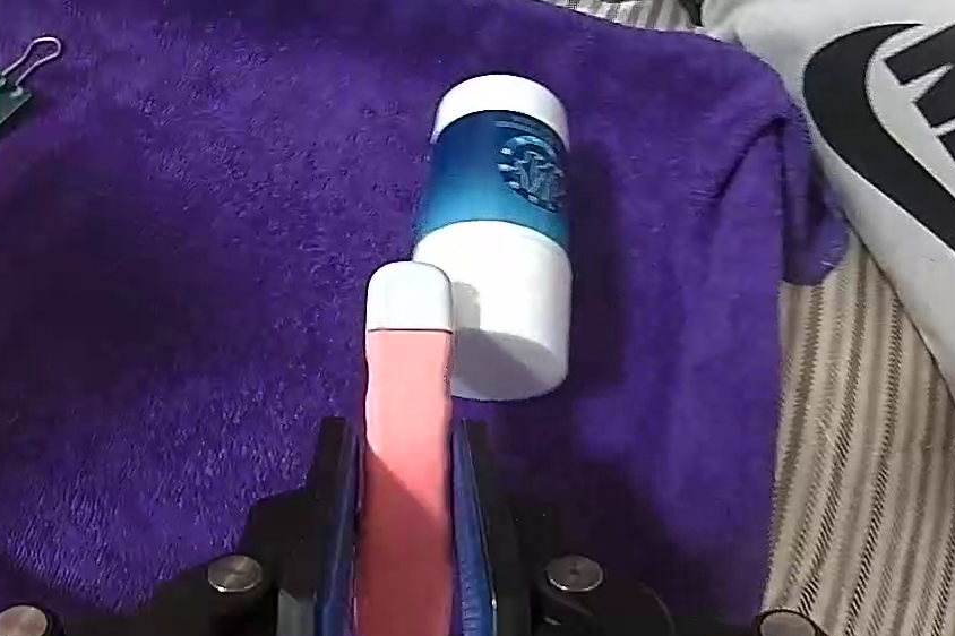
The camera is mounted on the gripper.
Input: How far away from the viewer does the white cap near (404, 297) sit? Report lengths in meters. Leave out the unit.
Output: 0.130
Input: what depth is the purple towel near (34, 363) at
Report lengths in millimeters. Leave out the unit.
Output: 165
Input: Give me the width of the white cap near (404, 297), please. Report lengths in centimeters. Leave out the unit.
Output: 1.6
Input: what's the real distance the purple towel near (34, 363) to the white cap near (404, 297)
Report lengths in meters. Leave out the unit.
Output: 0.106
